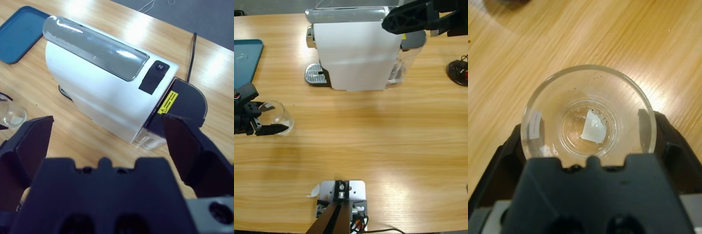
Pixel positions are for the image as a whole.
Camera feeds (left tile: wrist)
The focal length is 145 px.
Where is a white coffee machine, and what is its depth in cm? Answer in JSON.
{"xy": [101, 87], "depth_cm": 20.9}
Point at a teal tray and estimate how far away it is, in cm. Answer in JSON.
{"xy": [17, 34], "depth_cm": 50.7}
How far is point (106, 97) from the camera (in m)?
0.216
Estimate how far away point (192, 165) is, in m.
0.080
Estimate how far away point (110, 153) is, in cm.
37.6
